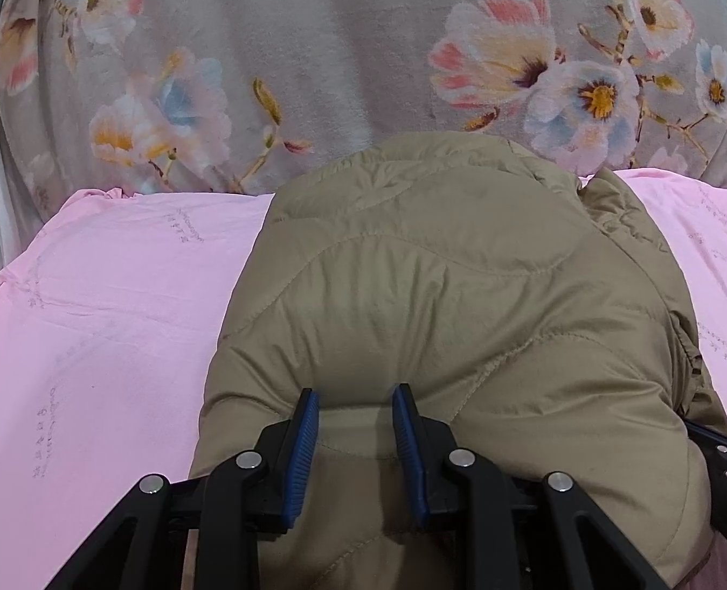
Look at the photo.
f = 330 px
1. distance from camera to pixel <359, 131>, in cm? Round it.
40 centimeters.
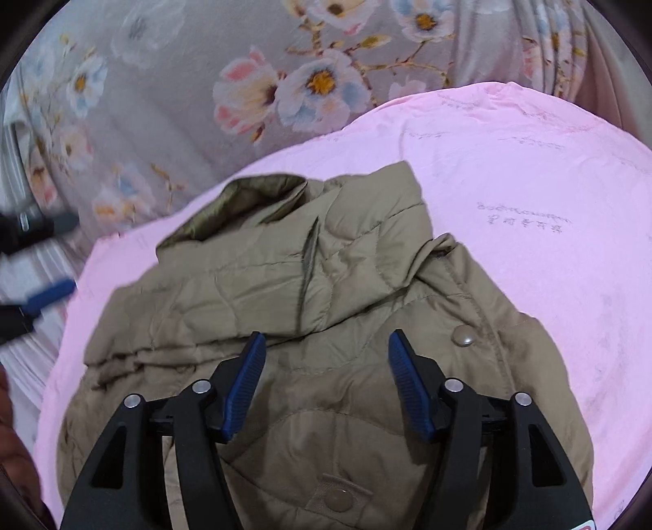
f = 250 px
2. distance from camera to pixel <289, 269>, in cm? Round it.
18 centimeters.
